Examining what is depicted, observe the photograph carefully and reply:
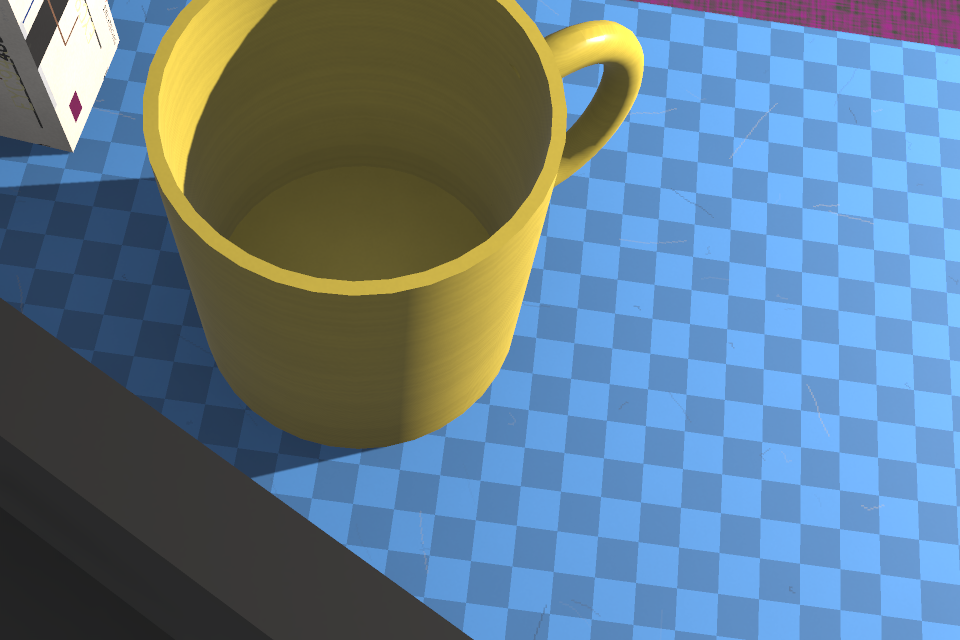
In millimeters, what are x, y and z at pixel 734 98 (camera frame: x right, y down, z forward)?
(78, -68, 372)

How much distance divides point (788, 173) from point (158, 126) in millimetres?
197

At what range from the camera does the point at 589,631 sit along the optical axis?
304mm

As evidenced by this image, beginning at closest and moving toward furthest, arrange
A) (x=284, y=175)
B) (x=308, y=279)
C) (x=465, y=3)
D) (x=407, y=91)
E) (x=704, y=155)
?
1. (x=308, y=279)
2. (x=465, y=3)
3. (x=407, y=91)
4. (x=284, y=175)
5. (x=704, y=155)

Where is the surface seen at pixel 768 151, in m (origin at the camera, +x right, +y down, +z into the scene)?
(0.086, -0.050, 0.365)

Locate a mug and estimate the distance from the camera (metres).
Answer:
(368,194), 0.343 metres

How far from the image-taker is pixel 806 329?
34.2cm

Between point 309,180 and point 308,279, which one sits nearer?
point 308,279

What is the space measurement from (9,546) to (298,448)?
74mm

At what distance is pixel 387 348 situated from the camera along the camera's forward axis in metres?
0.256

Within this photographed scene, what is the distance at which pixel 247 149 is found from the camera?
313 millimetres

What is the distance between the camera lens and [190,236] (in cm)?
23.8

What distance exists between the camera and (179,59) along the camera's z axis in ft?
0.836

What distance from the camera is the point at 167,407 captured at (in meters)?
0.318

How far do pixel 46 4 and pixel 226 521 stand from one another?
8.34 inches

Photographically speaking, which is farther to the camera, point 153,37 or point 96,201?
point 153,37

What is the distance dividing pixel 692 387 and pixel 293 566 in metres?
0.212

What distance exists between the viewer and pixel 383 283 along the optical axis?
9.13 inches
